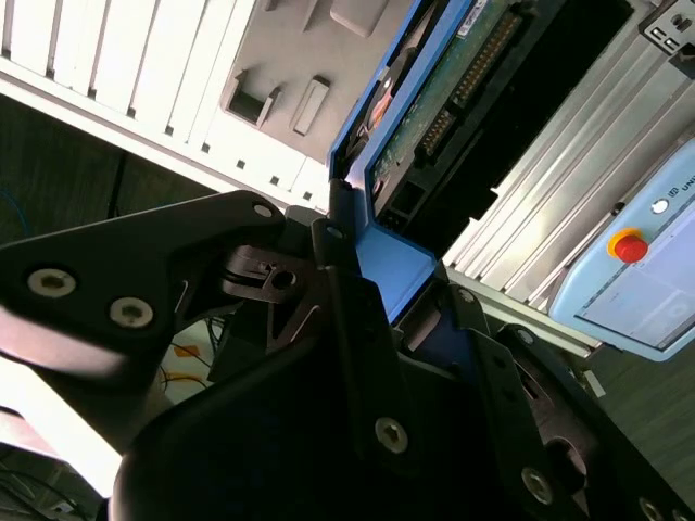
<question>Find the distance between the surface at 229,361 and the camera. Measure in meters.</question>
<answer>1.26 m</answer>
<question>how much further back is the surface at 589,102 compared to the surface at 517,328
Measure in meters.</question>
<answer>0.30 m</answer>
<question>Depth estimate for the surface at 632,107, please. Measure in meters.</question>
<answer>0.43 m</answer>
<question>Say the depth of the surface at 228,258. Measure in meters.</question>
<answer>0.10 m</answer>
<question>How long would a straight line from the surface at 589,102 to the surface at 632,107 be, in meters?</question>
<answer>0.05 m</answer>
